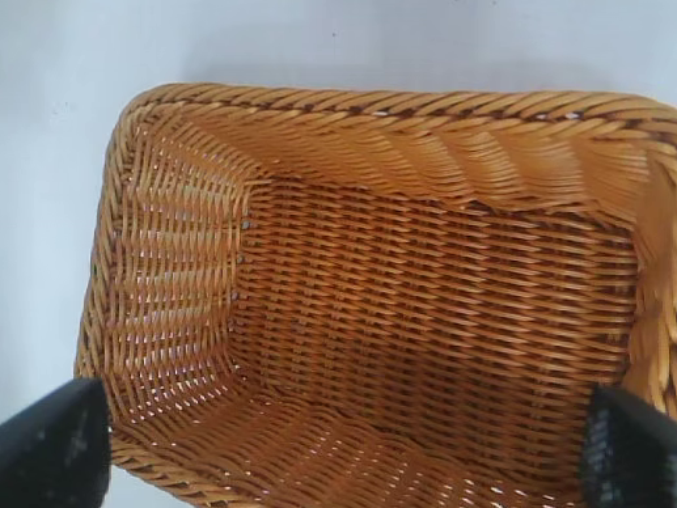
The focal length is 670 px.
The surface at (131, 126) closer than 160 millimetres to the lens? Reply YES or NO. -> NO
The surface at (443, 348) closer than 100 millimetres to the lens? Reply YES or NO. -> NO
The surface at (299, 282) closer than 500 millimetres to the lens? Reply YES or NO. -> YES
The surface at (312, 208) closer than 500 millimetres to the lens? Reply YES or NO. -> YES
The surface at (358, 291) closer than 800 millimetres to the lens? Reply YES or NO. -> YES
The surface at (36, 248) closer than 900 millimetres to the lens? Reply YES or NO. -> YES
